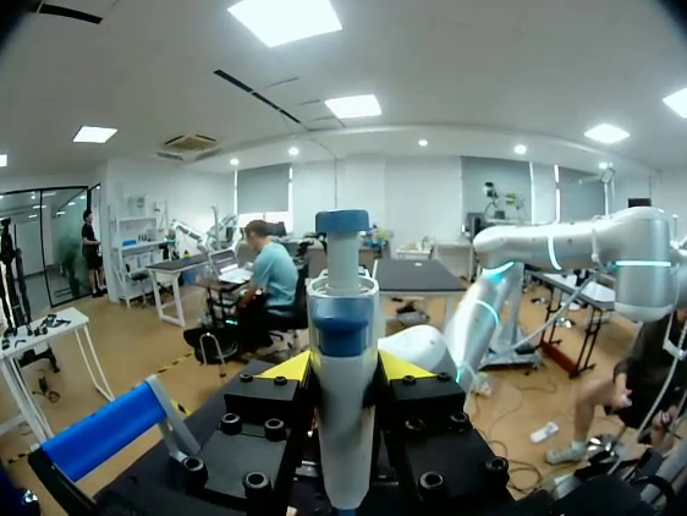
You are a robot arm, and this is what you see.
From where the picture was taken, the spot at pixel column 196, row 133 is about 3.087 metres away.
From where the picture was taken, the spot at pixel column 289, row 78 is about 2.033 metres away.
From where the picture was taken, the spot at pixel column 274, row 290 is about 1.919 metres away.
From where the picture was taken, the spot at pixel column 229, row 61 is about 1.548 metres away.
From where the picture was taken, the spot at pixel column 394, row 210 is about 5.130 metres away.
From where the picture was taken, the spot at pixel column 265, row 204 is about 5.681 metres away.
